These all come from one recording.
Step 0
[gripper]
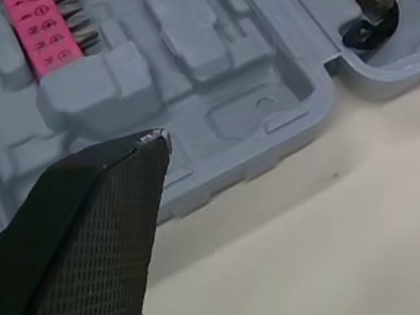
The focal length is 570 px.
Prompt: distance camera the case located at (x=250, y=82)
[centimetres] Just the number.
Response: 20.7

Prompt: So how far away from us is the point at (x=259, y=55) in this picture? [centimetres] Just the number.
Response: 20.7

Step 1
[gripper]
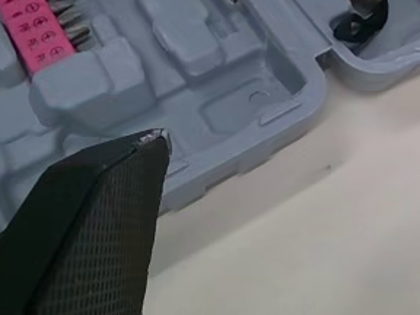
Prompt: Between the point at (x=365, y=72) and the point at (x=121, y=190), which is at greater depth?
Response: point at (x=365, y=72)

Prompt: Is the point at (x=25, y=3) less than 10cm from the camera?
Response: No

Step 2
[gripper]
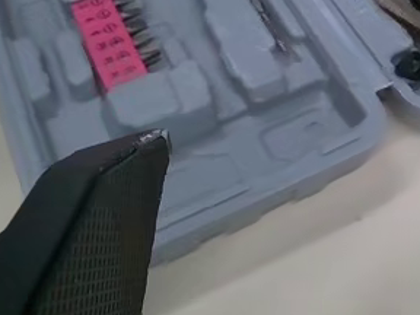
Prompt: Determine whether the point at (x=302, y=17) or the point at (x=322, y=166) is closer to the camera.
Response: point at (x=322, y=166)

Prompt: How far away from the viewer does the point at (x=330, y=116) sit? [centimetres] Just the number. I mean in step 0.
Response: 20.3

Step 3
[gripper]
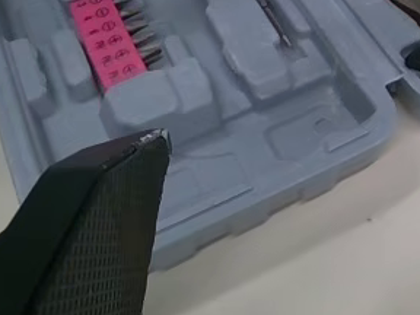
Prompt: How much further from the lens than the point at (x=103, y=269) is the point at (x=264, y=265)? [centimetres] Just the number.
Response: 10.3

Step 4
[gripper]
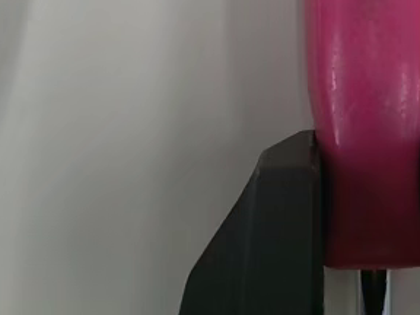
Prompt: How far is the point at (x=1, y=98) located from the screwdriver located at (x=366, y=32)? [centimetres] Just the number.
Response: 6.8

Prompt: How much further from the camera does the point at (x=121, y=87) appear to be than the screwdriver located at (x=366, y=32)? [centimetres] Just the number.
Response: 2.3

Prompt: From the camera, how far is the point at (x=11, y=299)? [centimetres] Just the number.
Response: 10.9

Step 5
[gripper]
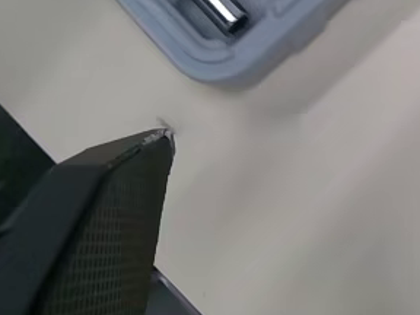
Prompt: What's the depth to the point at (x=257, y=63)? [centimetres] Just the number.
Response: 15.3

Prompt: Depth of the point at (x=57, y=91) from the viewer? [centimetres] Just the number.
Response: 18.4

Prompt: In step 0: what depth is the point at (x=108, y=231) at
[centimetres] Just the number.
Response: 7.8

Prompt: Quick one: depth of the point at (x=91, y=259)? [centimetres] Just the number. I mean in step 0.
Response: 7.3

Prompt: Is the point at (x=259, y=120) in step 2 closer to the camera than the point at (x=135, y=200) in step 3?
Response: No

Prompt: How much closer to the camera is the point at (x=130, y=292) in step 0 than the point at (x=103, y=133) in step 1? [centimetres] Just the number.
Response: 11.9

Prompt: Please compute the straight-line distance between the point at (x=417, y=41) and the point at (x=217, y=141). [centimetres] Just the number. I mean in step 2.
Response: 9.1

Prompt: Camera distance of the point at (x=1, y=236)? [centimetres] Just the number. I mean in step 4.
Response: 11.0

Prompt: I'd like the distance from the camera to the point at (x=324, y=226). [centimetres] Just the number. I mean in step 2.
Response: 19.5

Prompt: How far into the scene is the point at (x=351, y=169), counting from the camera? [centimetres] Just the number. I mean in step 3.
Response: 19.0

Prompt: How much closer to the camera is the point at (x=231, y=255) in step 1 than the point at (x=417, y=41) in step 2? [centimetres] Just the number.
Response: 3.2

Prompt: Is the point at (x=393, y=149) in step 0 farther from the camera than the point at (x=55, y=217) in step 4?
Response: Yes

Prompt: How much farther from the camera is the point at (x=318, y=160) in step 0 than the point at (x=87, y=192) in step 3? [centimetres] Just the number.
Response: 12.2

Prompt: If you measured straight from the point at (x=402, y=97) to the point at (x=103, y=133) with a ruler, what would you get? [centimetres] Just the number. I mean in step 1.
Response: 10.7

